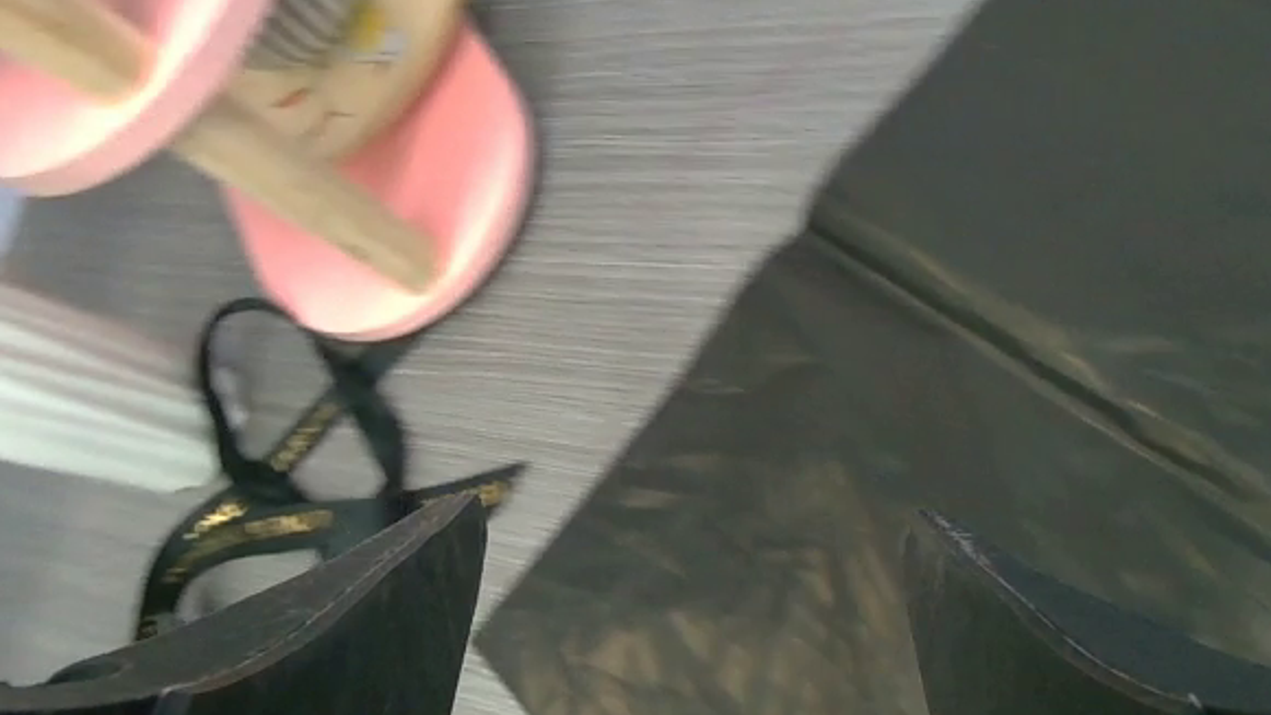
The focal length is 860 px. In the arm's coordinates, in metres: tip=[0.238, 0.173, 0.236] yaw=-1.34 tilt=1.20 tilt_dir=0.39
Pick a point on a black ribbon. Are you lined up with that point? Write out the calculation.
Black ribbon: pixel (259, 514)
Spot straight below the gripper: (897, 622)
Error right in the image: about -0.336 m
Error up in the image: about 0.061 m
Image right, in the arm's axes = (cos(yaw), sin(yaw)) = (cos(-1.34), sin(-1.34)) = (0.229, -0.973)
Image up, in the arm's axes = (-sin(yaw), cos(yaw)) = (0.973, 0.229)
Move = error right * image right + error up * image up = -0.336 * (0.229, -0.973) + 0.061 * (0.973, 0.229) = (-0.018, 0.341) m
Target = tip + move = (0.238, 0.173) + (-0.018, 0.341) = (0.220, 0.514) m
Length of the move = sqrt((-0.018)^2 + 0.341^2) = 0.341 m
Lined up (within 0.02 m)? 0.341 >= 0.02, so no
